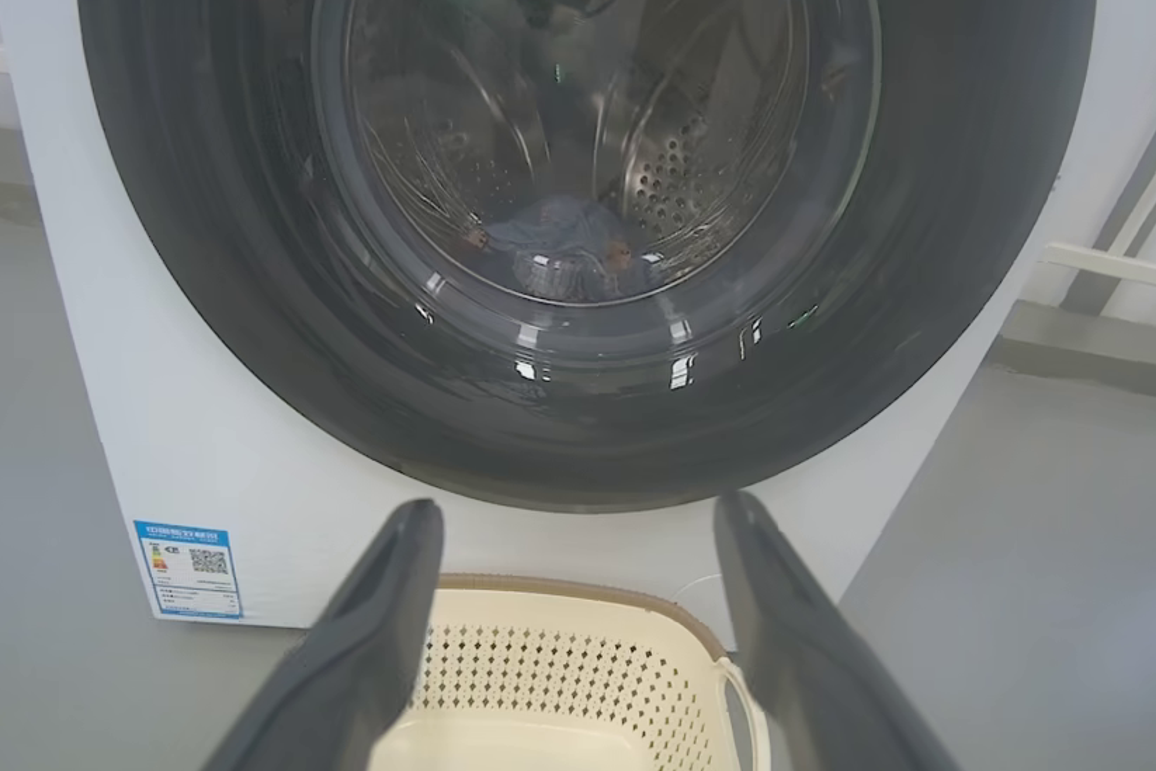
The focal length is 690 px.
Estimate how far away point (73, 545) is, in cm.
60.7
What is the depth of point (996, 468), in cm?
105.0
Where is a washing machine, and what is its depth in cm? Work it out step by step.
Position in the image: (377, 238)
Edge pixels: (55, 266), (1017, 266)
Span in the image = 1017 - 55 = 962 px
Real span ≈ 53.5 cm
Distance = focal length × real span / span in the image = 690 × 53.5 / 962 = 38.4 cm
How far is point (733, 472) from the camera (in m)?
0.441
